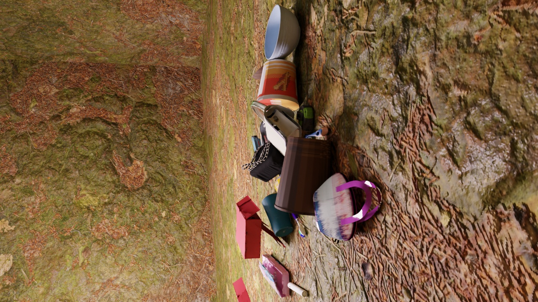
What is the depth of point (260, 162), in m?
1.124
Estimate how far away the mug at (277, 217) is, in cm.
120.1
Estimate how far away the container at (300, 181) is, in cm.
90.3
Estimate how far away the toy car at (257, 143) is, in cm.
133.0
